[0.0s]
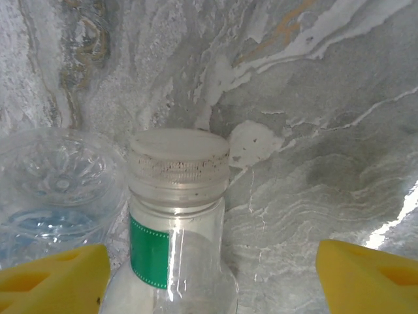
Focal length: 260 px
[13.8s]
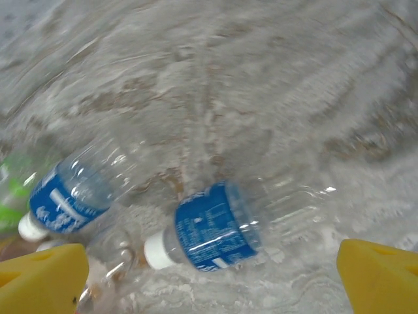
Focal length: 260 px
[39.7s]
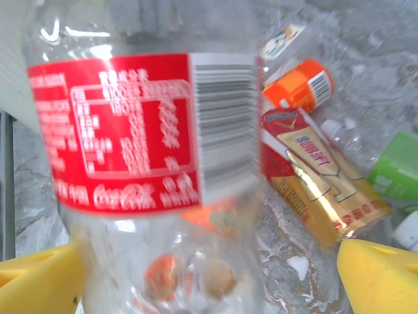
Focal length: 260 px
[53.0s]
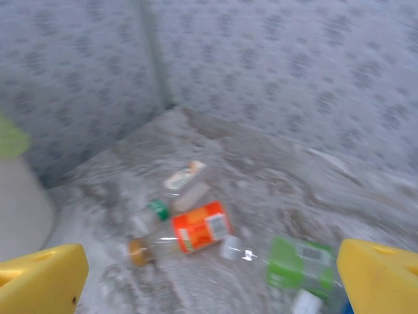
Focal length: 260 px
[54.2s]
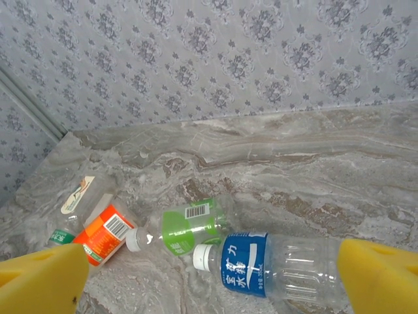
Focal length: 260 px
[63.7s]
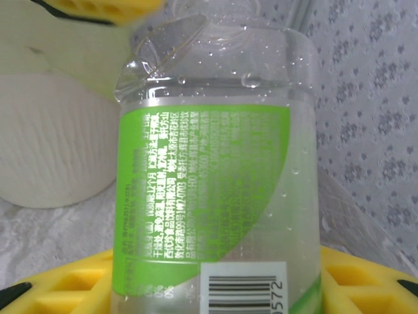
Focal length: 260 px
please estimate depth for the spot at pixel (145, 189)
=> The depth is 6.0 centimeters.
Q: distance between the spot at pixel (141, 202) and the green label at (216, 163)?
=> ~2.0 centimeters
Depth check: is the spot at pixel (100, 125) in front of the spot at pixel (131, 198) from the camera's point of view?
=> no
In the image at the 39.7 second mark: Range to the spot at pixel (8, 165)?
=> The depth is 44.2 centimeters.
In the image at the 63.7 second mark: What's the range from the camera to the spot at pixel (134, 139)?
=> Estimated at 6.4 centimeters.
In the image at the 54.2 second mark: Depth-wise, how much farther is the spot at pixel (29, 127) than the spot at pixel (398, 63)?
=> The gap is 31.9 centimeters.
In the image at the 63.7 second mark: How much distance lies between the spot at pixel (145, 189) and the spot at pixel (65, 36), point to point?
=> Just about 27.1 centimeters.
